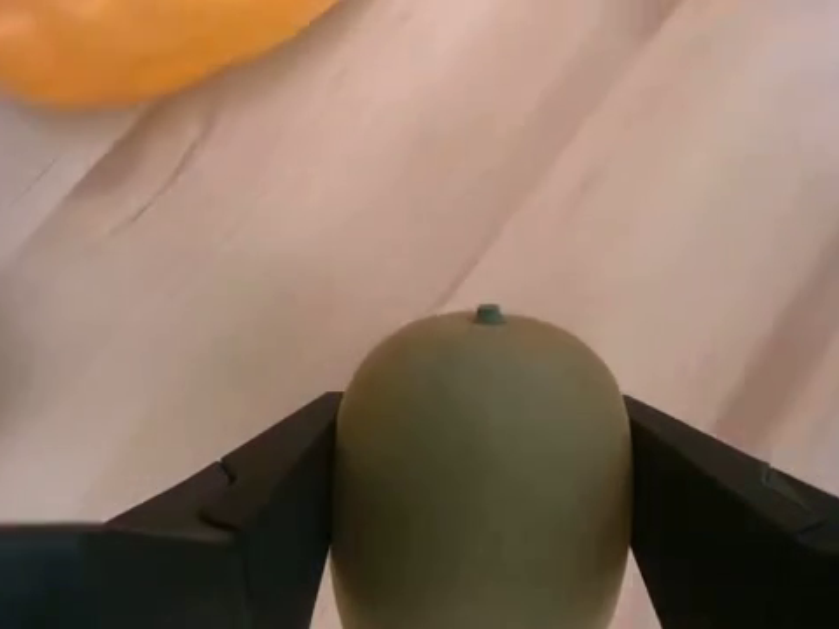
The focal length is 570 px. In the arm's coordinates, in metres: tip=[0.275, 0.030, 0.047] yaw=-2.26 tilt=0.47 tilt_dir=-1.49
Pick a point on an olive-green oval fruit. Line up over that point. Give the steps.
Olive-green oval fruit: pixel (479, 463)
Going straight down, the gripper lands at: (486, 414)
Error right in the image: about -0.014 m
Error up in the image: about -0.001 m
Image right, in the arm's axes = (cos(yaw), sin(yaw)) = (cos(-2.26), sin(-2.26)) = (-0.636, -0.772)
Image up, in the arm's axes = (-sin(yaw), cos(yaw)) = (0.772, -0.636)
Move = error right * image right + error up * image up = -0.014 * (-0.636, -0.772) + (-0.001) * (0.772, -0.636) = (0.008, 0.011) m
New position = tip + move = (0.275, 0.030) + (0.008, 0.011) = (0.283, 0.041) m
Length of the move = sqrt(0.008^2 + 0.011^2) = 0.014 m
Lined up already (within 0.02 m)? 0.014 < 0.02, so yes
